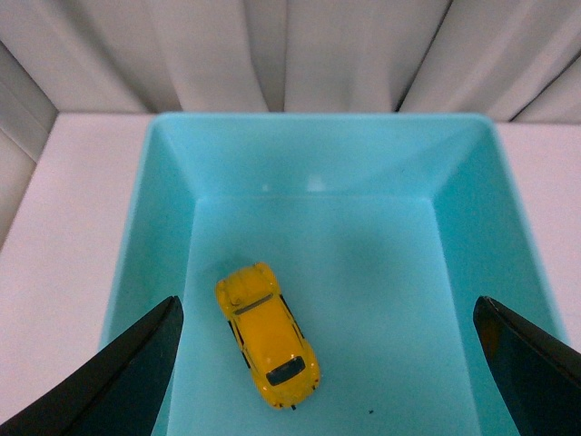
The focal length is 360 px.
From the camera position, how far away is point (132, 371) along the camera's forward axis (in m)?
0.075

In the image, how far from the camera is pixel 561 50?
298 millimetres

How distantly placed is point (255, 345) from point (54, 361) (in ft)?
0.558

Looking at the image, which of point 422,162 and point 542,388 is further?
point 422,162

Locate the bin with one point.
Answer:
[473, 191]

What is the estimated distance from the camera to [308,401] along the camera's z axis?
268mm

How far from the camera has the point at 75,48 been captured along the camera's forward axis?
0.992ft

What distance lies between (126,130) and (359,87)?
248mm

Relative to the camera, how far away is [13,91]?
0.328 m

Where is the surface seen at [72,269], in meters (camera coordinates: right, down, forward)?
(-0.194, 0.041, 0.320)

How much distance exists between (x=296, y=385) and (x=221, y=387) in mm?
65

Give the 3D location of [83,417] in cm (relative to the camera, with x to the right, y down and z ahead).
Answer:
(-3.5, 3.3, 6.1)

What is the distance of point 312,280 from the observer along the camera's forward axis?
31.3 centimetres

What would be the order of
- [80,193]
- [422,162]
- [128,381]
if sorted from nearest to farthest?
[128,381], [422,162], [80,193]

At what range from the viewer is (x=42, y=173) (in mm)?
366

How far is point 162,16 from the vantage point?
26.6cm

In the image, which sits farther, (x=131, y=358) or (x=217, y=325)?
(x=217, y=325)

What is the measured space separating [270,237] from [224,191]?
0.061 m
